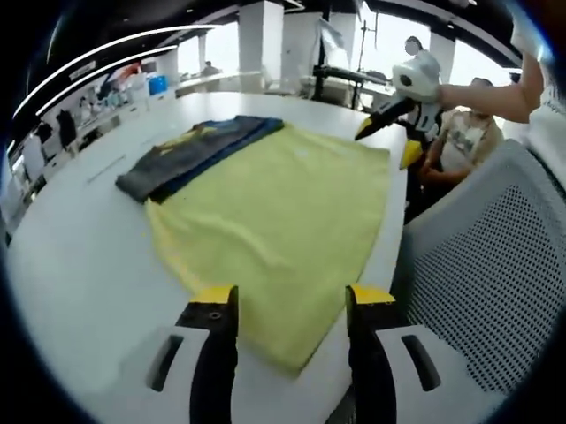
Operator: Give me the depth of the yellow sheet located at (x=283, y=203). Roughly is fine. (Use unknown if it's out of view.)
Robot: 208 mm
Operator: Find any shirt. Give the pixel, then the depth in mm. (Use unknown if it's out of view.)
Robot: (x=190, y=155), 280 mm
Operator: Quick one: depth of the spot at pixel (x=362, y=196)? Roughly is fine.
Robot: 223 mm
